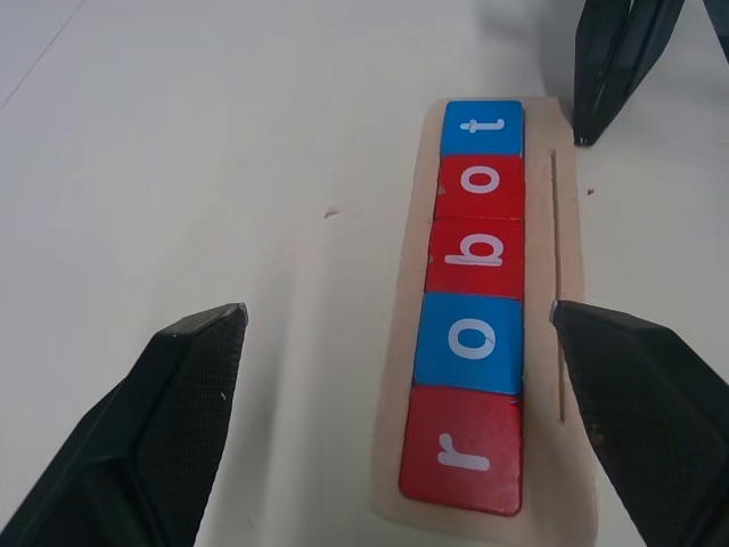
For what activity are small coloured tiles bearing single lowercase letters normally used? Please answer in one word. Spelling
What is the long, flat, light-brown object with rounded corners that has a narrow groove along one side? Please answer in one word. Tray
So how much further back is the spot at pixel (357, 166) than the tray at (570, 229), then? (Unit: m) 0.038
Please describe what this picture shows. Red and blue letter tiles spelling the word "robot" sit in a wooden holder on a white surface, with dark gripper fingers visible at the edges of the picture.
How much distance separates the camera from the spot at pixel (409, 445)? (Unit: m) 0.114
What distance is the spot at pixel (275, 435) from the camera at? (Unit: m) 0.133
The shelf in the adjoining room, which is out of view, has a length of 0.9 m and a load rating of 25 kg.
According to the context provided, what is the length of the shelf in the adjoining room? 0.9 m
